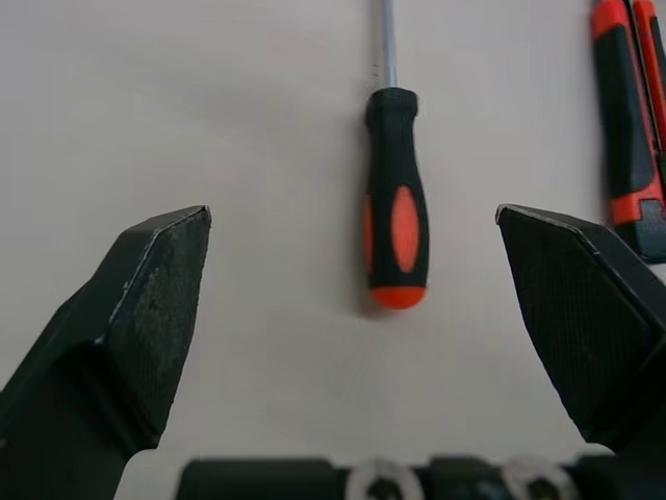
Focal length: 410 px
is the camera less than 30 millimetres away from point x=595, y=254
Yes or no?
No
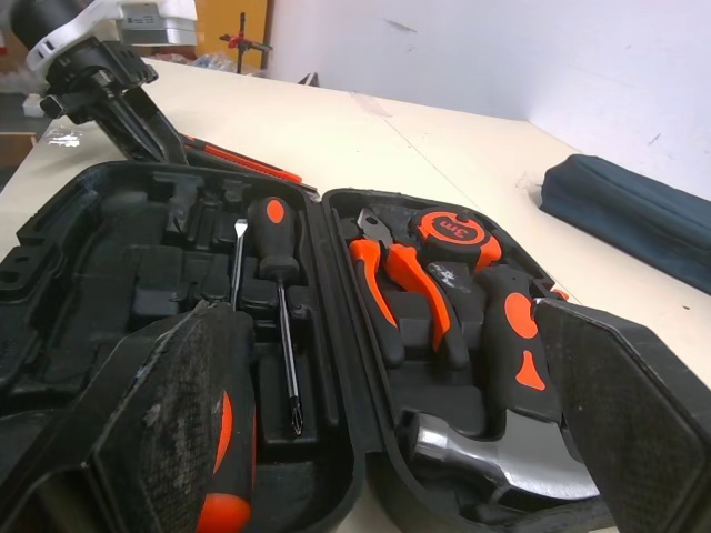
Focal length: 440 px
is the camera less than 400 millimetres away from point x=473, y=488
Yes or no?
Yes
